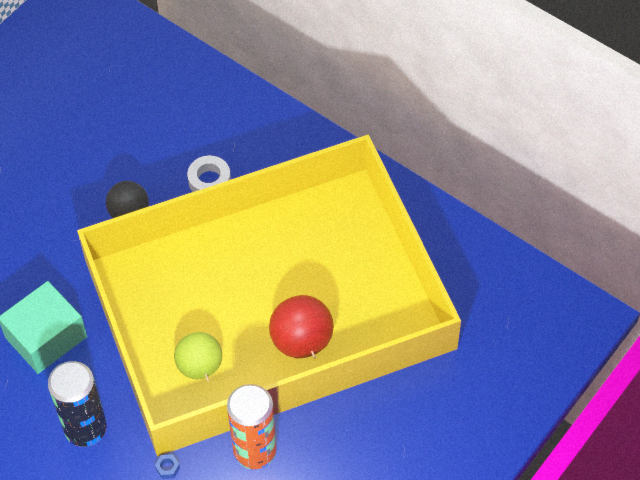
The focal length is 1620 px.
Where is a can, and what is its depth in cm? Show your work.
Position in the image: (77, 403)
Edges: (57, 410), (98, 397)
Span in the image = sqrt((98 - 57)^2 + (410 - 397)^2) = 43 px
Physical span ≈ 5.1 cm
Depth = focal length * physical span / span in the image = 1620 * 5.1 / 43 = 192.1 cm
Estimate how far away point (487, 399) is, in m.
2.008
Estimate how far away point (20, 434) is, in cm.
199.1
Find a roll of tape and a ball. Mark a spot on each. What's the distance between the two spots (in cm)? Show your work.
Roll of tape: pixel (206, 166), depth ≈ 217.9 cm
Ball: pixel (126, 198), depth ≈ 210.4 cm
Gap across the image ≈ 10.9 cm
Depth gap = 217.9 - 210.4 = 7.5 cm
Distance = sqrt(gap across the image^2 + depth gap^2) = sqrt(10.9^2 + 7.5^2) = 13.2 cm
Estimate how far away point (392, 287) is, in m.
2.089
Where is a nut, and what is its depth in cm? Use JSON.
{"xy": [167, 460], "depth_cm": 196.3}
